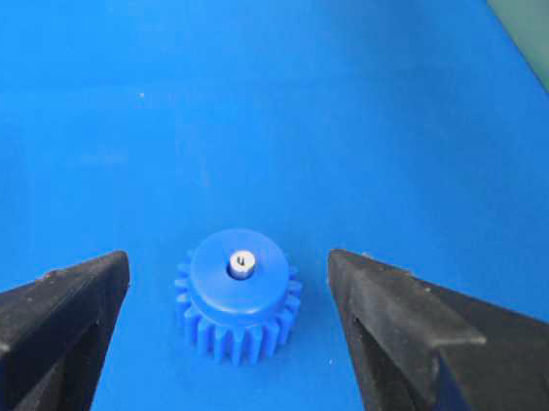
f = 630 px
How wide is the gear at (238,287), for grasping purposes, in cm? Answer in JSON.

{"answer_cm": 6.1}

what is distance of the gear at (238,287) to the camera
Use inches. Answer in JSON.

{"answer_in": 11.9}

